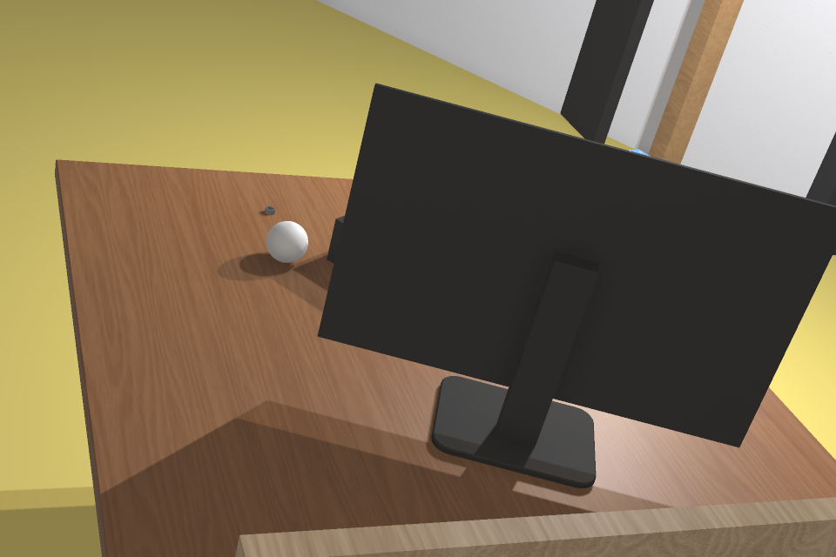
Which of these is closer to the viewer: the monitor seen at (565, 282) or the ball seen at (286, 242)?
(a) the ball
(b) the monitor
b
Which of these is closer to the viewer: the spot at pixel (781, 82) or the spot at pixel (149, 459)?
(a) the spot at pixel (781, 82)
(b) the spot at pixel (149, 459)
b
Which of these is closer to the viewer: the spot at pixel (171, 4) or the spot at pixel (372, 138)?
(a) the spot at pixel (372, 138)
(b) the spot at pixel (171, 4)
a
